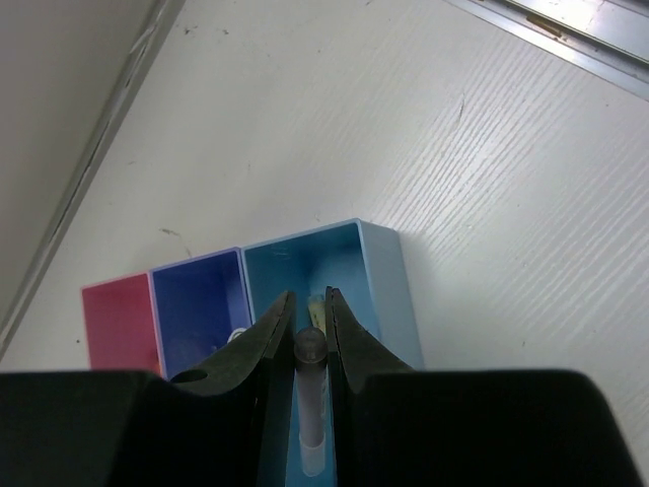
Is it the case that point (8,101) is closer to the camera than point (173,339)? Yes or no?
No

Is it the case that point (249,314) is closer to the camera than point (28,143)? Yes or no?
Yes

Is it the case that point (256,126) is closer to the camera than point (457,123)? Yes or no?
No

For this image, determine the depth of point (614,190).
213 mm

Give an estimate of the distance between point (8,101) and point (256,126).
225 mm

